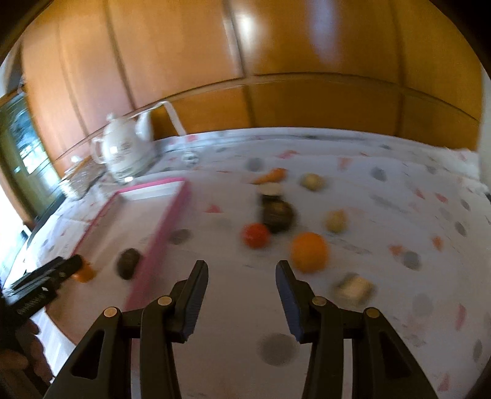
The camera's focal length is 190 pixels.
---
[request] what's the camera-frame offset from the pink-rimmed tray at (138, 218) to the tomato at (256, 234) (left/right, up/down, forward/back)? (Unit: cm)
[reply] right by 19.3 / down by 1.6 / back by 8.6
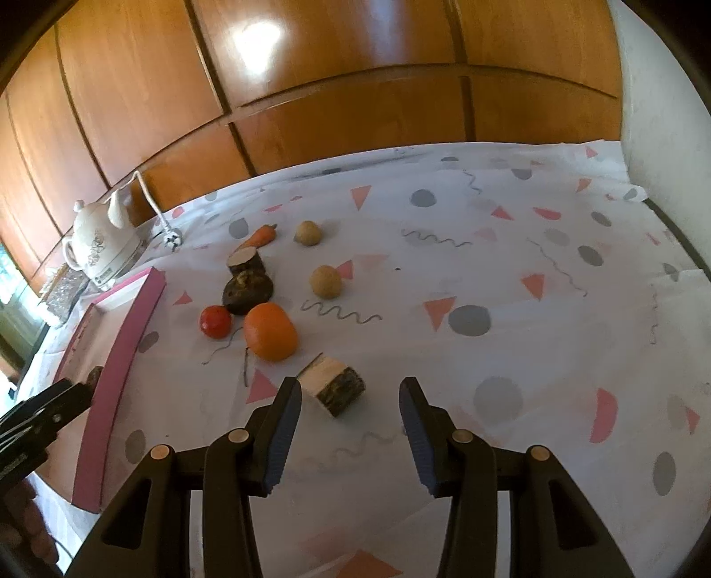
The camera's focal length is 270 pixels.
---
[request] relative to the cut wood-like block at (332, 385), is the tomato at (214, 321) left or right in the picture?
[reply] left
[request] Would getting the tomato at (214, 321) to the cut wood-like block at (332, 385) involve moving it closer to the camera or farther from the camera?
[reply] closer
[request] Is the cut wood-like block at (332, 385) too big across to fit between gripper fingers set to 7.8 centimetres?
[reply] no
